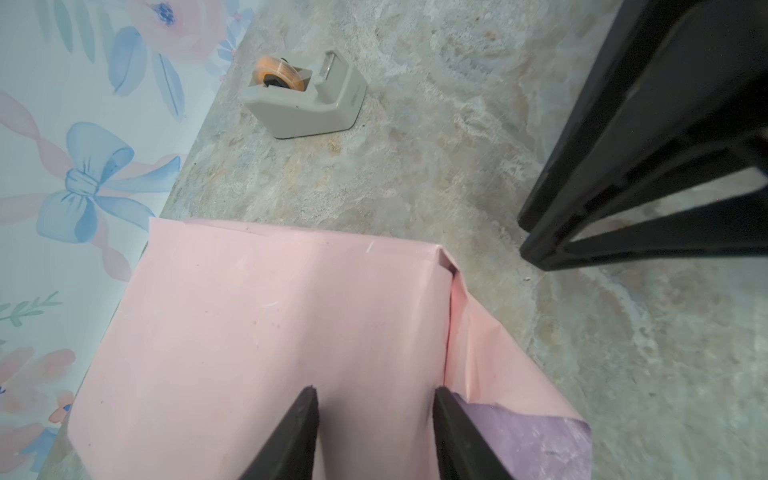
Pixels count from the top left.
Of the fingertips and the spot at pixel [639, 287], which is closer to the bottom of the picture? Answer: The fingertips.
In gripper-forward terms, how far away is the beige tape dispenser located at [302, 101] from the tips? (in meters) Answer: 0.213 meters.
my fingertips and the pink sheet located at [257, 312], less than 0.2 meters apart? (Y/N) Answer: Y.
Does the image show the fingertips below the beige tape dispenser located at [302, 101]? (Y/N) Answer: Y.
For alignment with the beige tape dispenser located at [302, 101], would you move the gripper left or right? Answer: Left.
